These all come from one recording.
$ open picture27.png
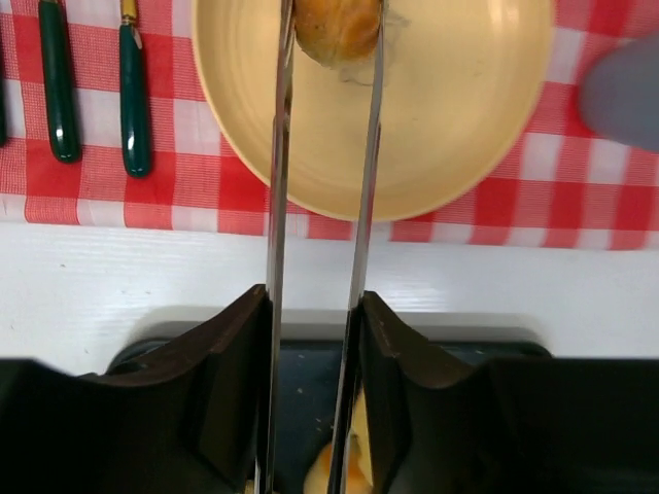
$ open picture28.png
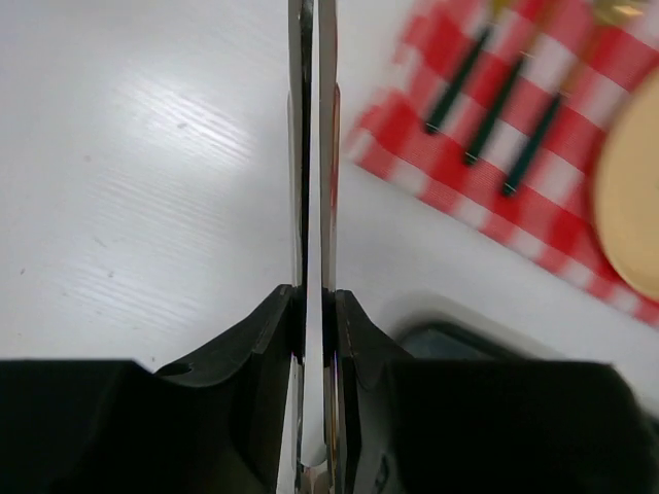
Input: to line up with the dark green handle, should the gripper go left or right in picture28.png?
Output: right
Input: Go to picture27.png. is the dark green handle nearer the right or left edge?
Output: left
